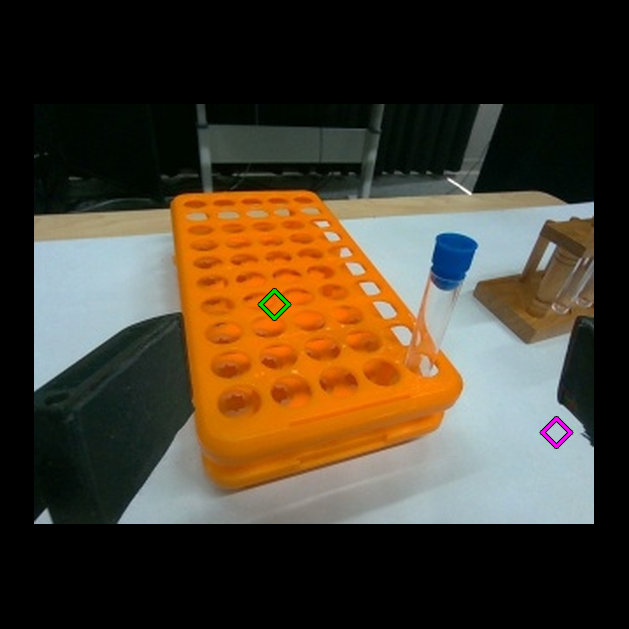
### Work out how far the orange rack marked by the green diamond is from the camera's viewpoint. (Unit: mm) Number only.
218

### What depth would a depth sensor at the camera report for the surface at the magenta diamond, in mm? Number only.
220

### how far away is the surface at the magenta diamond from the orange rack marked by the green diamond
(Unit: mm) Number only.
186

